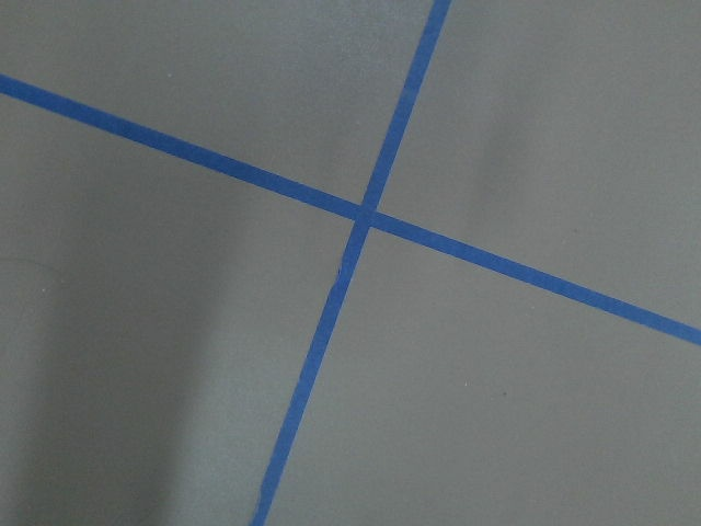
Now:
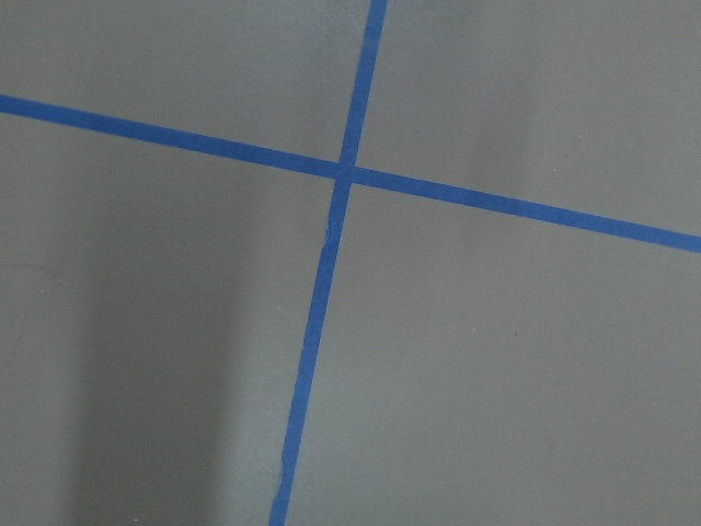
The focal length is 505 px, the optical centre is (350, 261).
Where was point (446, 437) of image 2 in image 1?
[423, 485]
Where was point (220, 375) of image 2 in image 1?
[212, 398]
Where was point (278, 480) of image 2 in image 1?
[254, 509]
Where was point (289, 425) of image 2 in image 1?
[273, 456]
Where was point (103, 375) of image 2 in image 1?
[92, 383]
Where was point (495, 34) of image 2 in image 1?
[526, 106]
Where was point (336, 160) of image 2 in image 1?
[359, 202]
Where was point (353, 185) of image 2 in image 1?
[371, 229]
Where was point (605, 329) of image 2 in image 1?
[586, 399]
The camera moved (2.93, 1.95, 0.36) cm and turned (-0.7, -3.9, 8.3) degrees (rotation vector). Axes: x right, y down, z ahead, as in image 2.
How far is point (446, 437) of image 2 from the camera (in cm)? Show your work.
In image 1: (423, 485)
Lens distortion: small
Corrected for the turn = (423, 485) rotated by (0.7, 3.9, -8.3) degrees = (490, 465)
Parallax in x = 490 - 446 = 44 px
Pixels from centre = 490 - 350 = 140 px
Depth = (focal length * move right - pixels from centre * move ahead) / parallax = (505 * 2.93 - 140 * 0.36) / 44 = (1479.65 - 50.4) / 44 = 1429.25 / 44 = 32.5 cm
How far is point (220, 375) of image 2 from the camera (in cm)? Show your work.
In image 1: (212, 398)
Lens distortion: small
Corrected for the turn = (212, 398) rotated by (0.7, 3.9, -8.3) degrees = (269, 405)
Parallax in x = 269 - 220 = 49 px
Pixels from centre = 269 - 350 = -81 px
Depth = (focal length * move right - pixels from centre * move ahead) / parallax = (505 * 2.93 - (-81) * 0.36) / 49 = (1479.65 - (-29.16)) / 49 = 1508.81 / 49 = 30.8 cm
